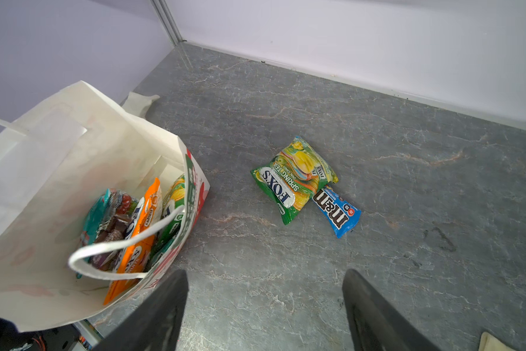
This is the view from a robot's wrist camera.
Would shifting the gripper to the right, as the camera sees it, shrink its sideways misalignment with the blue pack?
yes

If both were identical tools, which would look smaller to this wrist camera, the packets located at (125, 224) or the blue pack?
the blue pack

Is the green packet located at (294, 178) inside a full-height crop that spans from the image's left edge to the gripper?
no

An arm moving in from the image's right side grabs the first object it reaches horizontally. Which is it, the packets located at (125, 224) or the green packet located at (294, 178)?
the green packet

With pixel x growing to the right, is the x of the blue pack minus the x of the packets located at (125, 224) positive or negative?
positive

